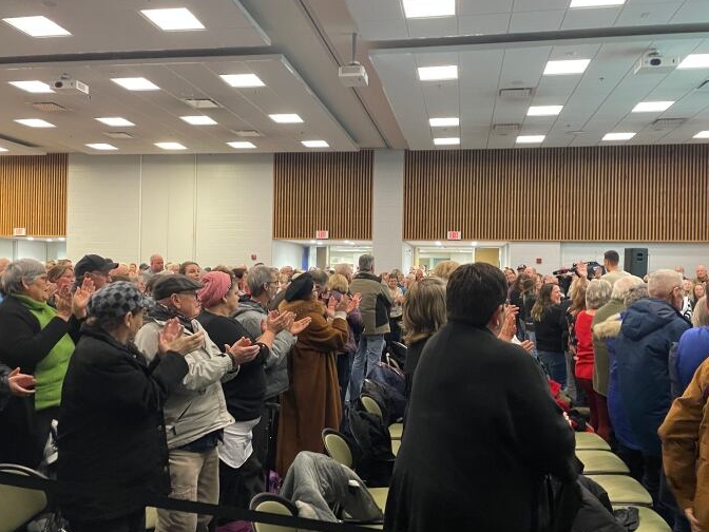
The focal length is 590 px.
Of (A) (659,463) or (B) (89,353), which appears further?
(A) (659,463)

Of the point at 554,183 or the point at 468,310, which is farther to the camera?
the point at 554,183

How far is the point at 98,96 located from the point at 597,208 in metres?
11.5

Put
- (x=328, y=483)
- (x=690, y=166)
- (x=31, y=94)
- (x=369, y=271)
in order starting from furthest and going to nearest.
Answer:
(x=690, y=166)
(x=31, y=94)
(x=369, y=271)
(x=328, y=483)

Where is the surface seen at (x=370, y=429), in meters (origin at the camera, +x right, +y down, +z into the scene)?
(0.10, 1.01, 3.61)

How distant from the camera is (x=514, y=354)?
1738 mm

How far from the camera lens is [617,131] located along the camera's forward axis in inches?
497

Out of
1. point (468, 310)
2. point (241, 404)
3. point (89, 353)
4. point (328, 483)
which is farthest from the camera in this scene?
point (241, 404)

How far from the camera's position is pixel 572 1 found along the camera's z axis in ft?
21.8

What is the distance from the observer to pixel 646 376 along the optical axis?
11.2ft

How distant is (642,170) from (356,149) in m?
7.05

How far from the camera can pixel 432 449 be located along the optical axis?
180 centimetres

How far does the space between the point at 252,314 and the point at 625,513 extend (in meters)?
2.52

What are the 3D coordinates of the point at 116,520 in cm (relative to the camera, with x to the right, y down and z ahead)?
(-91, 98, 223)

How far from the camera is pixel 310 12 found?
816 cm

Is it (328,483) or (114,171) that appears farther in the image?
(114,171)

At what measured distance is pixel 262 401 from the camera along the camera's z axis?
338cm

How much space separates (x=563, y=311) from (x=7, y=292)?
17.2 feet

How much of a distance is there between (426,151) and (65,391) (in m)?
14.0

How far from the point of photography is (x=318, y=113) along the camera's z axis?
1169cm

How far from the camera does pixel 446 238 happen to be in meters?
15.5

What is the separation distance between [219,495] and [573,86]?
8551 millimetres

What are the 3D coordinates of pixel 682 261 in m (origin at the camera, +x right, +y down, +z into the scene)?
(8.03, -0.11, 14.48)
